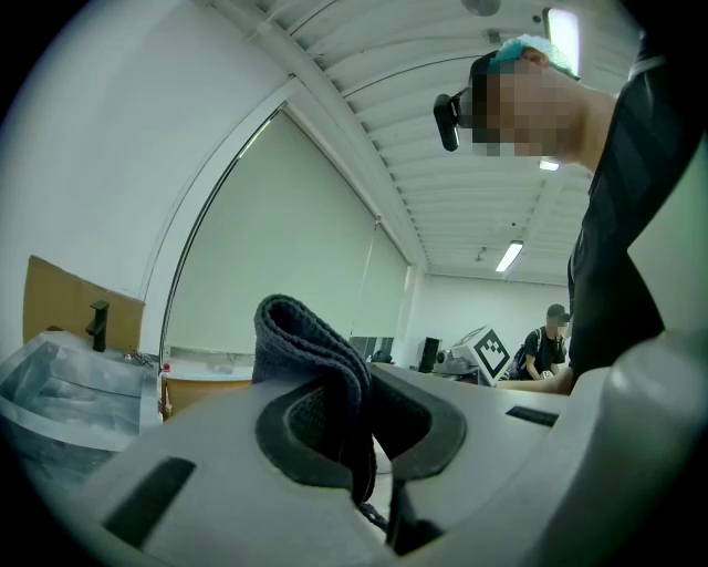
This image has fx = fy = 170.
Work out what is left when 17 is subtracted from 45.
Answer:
Subtracting 17 from 45 leaves 28.
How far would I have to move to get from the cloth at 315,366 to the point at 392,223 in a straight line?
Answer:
Around 2.67 m.
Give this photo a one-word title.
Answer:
Gripping
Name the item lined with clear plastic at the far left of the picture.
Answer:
It is a bin or container with a clear plastic liner.
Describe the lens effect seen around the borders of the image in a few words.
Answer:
Fisheye distortion with dark corners
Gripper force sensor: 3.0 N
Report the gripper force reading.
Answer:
The gripper force reading is 3.0 N.
